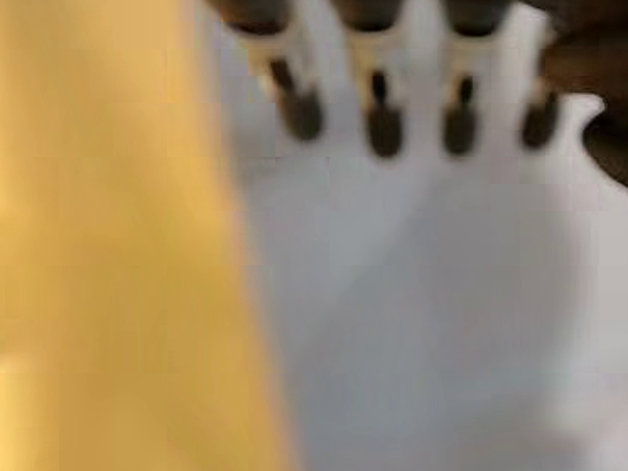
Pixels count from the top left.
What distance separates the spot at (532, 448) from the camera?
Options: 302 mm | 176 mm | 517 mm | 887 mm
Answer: 517 mm
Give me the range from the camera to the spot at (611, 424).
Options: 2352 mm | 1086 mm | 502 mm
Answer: 502 mm
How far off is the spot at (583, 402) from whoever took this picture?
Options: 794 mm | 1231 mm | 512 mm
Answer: 512 mm
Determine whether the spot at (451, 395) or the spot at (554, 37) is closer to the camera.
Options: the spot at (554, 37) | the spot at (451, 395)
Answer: the spot at (554, 37)
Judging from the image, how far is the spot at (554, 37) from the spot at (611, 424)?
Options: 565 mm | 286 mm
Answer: 565 mm
